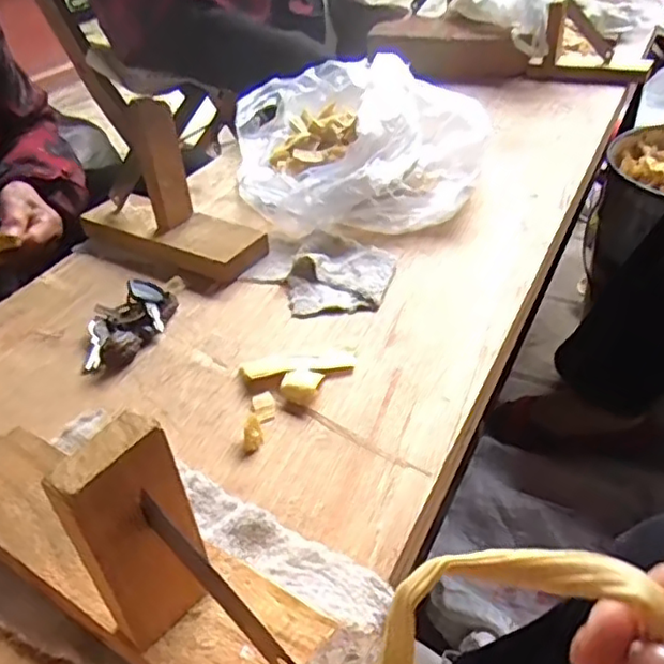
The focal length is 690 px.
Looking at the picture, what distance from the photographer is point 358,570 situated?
1.108 ft

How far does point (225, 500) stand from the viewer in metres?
0.38

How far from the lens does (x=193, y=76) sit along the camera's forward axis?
1.31m

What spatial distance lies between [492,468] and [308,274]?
1.760 ft

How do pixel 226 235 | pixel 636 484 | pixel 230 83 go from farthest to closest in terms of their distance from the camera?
pixel 230 83
pixel 636 484
pixel 226 235

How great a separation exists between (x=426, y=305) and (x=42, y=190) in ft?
1.67

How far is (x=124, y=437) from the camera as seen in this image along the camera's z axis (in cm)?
24.9

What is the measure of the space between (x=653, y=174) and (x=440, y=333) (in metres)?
0.65

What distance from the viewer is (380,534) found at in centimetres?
35.9

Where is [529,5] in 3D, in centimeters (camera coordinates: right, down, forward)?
(26.5, -43.8, 92.8)

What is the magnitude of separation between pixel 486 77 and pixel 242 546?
87.9 centimetres

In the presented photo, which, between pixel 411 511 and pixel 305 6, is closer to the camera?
pixel 411 511

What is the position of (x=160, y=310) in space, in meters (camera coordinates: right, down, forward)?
(-0.132, -0.017, 0.532)

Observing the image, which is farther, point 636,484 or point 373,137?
point 636,484

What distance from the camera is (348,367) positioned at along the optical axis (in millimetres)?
471

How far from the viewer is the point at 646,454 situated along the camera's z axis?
1.01 m

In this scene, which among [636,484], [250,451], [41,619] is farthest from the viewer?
[636,484]

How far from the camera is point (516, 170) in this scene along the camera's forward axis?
70.9cm

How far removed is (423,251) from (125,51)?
0.97 meters

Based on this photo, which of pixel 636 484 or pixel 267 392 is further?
pixel 636 484

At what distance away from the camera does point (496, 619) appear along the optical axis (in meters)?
0.74

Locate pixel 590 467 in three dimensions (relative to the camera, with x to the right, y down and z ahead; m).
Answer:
(0.362, 0.189, 0.966)

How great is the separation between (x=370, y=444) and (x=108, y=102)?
1256mm
